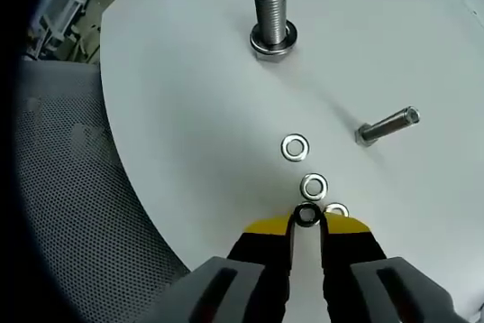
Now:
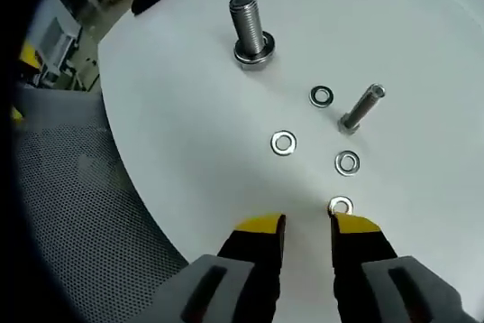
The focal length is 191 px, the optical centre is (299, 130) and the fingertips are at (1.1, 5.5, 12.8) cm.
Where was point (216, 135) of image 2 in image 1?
[222, 131]
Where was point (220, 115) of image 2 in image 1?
[228, 108]
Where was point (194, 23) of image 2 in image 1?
[208, 0]
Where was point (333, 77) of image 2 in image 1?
[355, 81]
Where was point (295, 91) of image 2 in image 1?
[313, 91]
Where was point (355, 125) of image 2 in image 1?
[374, 139]
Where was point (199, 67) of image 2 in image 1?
[209, 50]
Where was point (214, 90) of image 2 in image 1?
[224, 79]
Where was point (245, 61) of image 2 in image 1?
[262, 51]
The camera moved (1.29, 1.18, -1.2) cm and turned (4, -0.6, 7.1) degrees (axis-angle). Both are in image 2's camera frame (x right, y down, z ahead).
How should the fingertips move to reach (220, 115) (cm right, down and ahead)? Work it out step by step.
In image 1: (228, 108)
Lens distortion: small
With the camera's turn undone = (228, 108) rotated by (-4, 0.6, -7.1) degrees = (229, 130)
Shift in y = 130 − 115 = 15 px
Pixels from centre = 130 − 130 = 0 px
Depth = (focal length × move down − pixels from centre × move ahead) / shift = (191 × 1.18 − 0 × (-1.2)) / 15 = (225.38 − 0) / 15 = 225.38 / 15 = 15.0 cm
Right of the camera ≈ -6.7 cm
Down from the camera ≈ -1.3 cm
From the fingertips = (right, down, depth) − fingertips = (-6.7, -1.3, 15.0) − (1.1, 5.5, 12.8) = (-7.8, -6.8, 2.2) cm
If I closed now, would that point be between the fingertips? no
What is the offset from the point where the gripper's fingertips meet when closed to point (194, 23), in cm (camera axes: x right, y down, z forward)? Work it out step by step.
In image 1: (208, 0)
Lens distortion: too large to triangulate
Estimated depth ≈ 18.2 cm
Right of the camera ≈ -13.1 cm
Down from the camera ≈ -13.4 cm
From the fingertips = (right, down, depth) − fingertips = (-13.1, -13.4, 18.2) − (1.1, 5.5, 12.8) = (-14.2, -18.9, 5.4) cm
If I closed now, would that point be between the fingertips? no
